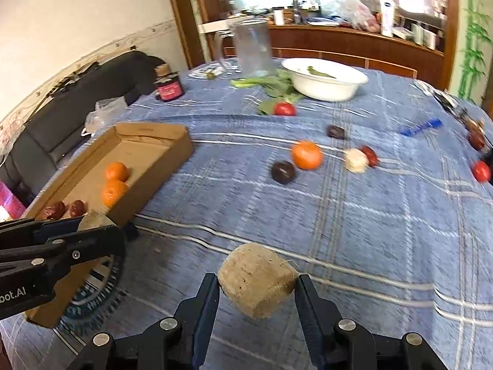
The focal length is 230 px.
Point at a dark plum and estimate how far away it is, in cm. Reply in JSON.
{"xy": [282, 172], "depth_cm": 23.3}
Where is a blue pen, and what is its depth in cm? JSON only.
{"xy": [420, 126], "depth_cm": 28.5}
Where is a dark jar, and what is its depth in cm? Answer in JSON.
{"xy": [169, 89], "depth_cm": 44.2}
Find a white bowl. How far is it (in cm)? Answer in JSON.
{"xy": [325, 78], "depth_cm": 29.8}
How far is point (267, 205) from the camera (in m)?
0.227
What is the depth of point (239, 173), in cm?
26.2
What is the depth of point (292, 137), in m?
0.289
